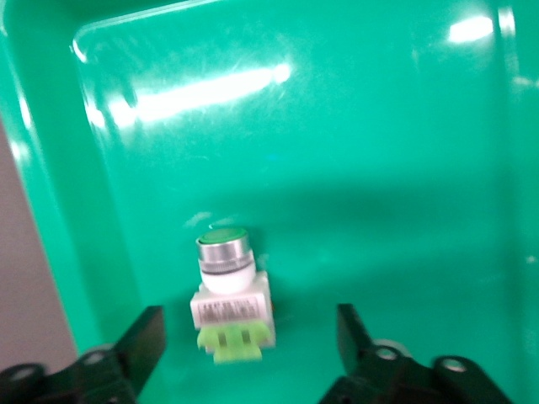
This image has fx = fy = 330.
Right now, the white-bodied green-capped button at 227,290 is 2 centimeters from the gripper tips.
